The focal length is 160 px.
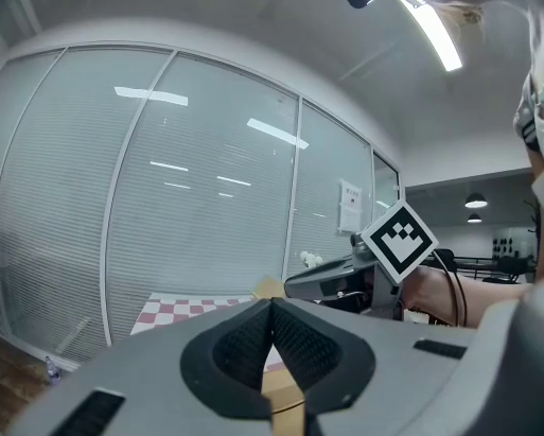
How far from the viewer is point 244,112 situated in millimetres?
977

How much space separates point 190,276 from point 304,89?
1769 mm

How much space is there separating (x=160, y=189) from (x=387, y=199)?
2376 millimetres

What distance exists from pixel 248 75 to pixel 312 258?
4.592 ft

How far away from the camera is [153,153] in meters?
0.724

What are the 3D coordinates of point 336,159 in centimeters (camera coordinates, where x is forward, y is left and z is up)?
(135.7, -59.0, 53.0)

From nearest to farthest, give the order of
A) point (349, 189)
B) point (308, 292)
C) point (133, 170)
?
point (308, 292) < point (133, 170) < point (349, 189)

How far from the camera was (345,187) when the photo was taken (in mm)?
1387

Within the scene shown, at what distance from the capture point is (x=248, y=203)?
97.1 centimetres

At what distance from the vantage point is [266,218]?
1.022 metres

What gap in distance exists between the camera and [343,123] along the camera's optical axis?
1.422 meters

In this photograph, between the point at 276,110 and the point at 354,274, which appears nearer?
the point at 354,274

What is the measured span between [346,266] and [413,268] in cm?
7.9

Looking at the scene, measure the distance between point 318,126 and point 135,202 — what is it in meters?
1.471

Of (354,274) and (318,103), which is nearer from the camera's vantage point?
(354,274)

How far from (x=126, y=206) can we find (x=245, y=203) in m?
0.668

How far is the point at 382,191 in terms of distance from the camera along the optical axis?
1775 mm

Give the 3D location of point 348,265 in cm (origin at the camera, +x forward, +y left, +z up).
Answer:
(18.7, -9.6, -6.0)

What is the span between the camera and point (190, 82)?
806mm

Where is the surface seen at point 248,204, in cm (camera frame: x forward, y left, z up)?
(97.1, 14.3, 8.5)

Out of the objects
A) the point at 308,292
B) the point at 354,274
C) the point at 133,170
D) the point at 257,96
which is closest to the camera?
the point at 354,274

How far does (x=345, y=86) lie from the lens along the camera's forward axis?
5.070 feet

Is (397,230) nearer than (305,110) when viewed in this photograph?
Yes
